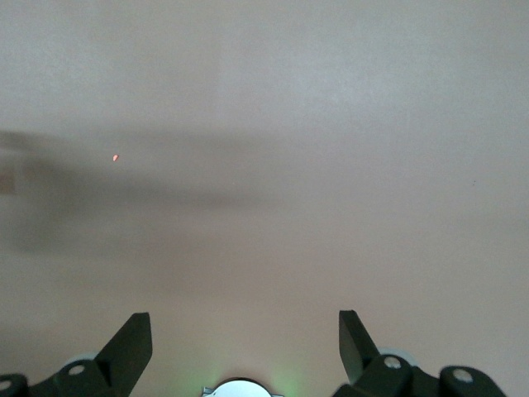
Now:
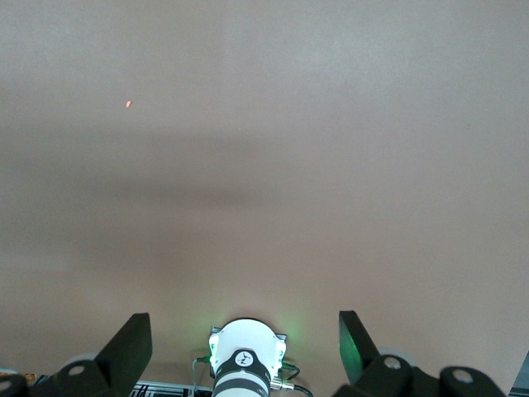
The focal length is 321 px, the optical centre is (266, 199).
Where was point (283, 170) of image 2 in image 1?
[279, 225]
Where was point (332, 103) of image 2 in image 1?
[330, 157]
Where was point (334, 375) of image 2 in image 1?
out of view
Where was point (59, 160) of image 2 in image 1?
[40, 214]
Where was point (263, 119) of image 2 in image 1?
[257, 173]
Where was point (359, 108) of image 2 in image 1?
[358, 163]
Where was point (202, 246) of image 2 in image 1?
[192, 302]
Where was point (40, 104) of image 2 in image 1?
[20, 156]
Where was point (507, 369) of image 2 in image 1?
out of view
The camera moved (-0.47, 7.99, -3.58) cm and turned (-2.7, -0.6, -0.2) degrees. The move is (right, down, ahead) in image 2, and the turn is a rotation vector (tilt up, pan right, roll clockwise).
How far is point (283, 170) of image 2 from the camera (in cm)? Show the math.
Match in image 1: (279, 225)
Lens distortion: small
Without the rotation = (279, 225) rotated by (2.7, 0.6, 0.2) degrees = (282, 210)
Shift in y = 210 - 170 = 40 px
Pixels from centre = 210 - 199 = 11 px
Depth = (focal length · move down - pixels from centre · move ahead) / shift = (321 · 7.99 - 11 · (-3.58)) / 40 = (2564.79 - (-39.38)) / 40 = 2604.17 / 40 = 65.1 cm
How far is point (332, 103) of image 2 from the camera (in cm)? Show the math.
Match in image 1: (330, 157)
Lens distortion: small
Without the rotation = (330, 157) rotated by (2.7, 0.6, 0.2) degrees = (334, 142)
Shift in y = 142 - 103 = 39 px
Pixels from centre = 142 - 199 = -57 px
Depth = (focal length · move down - pixels from centre · move ahead) / shift = (321 · 7.99 - (-57) · (-3.58)) / 39 = (2564.79 - 204.06) / 39 = 2360.73 / 39 = 60.5 cm
